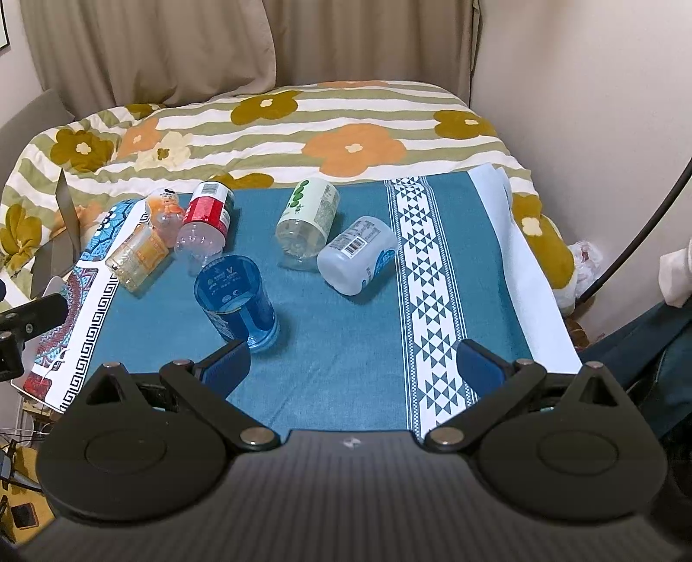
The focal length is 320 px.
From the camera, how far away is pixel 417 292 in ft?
1.158

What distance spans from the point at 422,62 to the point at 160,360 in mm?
1520

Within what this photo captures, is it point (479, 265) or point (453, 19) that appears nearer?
point (479, 265)

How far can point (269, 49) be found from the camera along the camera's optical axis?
1042 millimetres

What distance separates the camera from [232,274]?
29.1 centimetres

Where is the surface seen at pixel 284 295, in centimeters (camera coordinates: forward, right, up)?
(35.7, -7.5, -3.4)

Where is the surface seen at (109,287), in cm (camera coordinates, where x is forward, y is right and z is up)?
(36.9, -34.9, -3.1)

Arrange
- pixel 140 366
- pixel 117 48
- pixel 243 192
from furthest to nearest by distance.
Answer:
pixel 117 48 → pixel 243 192 → pixel 140 366

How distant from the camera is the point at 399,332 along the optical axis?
0.324 m

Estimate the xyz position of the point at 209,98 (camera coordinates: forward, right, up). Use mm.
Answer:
(1269, -670, 789)

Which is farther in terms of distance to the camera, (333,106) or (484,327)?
(333,106)

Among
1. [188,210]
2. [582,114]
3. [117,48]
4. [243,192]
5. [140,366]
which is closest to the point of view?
[140,366]

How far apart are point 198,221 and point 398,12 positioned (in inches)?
51.68

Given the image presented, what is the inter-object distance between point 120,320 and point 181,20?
134.4 centimetres

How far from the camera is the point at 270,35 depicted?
99.0 centimetres

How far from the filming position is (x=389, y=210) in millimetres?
438

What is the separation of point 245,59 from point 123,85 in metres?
0.675

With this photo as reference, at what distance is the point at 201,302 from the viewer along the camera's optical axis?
25.8cm

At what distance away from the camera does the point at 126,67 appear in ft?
3.419

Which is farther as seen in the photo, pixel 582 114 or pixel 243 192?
pixel 582 114

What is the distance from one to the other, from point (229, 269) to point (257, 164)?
643 millimetres

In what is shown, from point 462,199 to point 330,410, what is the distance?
0.341 metres

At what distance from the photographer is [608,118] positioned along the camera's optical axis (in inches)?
20.86
